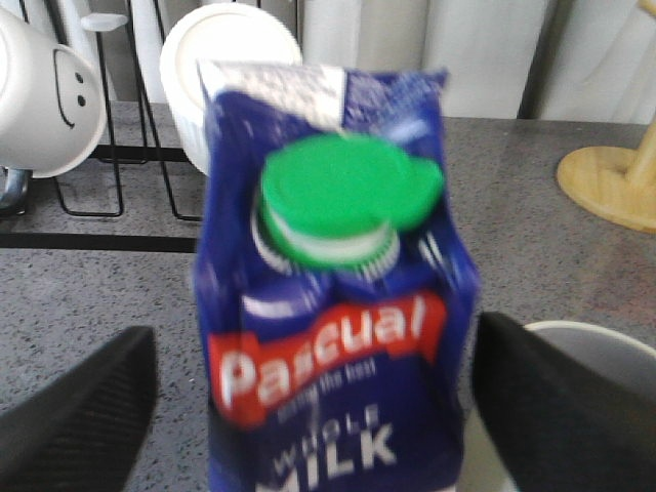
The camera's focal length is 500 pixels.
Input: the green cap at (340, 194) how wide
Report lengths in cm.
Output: 3.2 centimetres
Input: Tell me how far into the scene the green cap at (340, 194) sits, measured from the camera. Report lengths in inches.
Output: 3.6 inches
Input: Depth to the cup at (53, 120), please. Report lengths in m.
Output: 0.275 metres
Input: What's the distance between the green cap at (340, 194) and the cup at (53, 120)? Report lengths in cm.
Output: 24.4 centimetres
